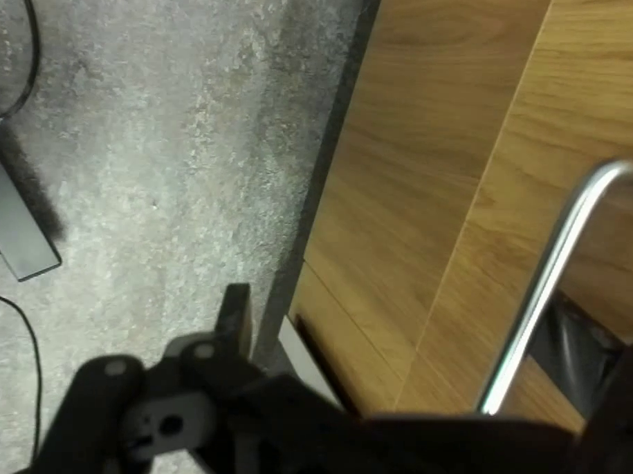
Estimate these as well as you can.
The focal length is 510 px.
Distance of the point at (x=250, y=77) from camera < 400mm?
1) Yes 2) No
2)
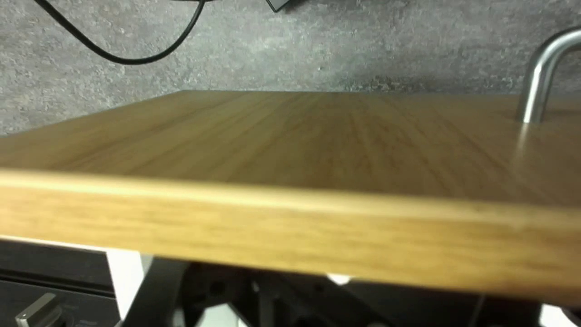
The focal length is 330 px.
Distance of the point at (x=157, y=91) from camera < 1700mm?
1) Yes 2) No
1)
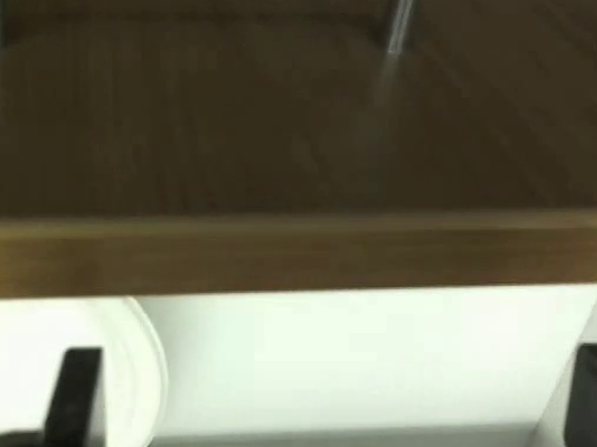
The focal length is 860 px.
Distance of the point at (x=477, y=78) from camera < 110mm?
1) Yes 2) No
2)
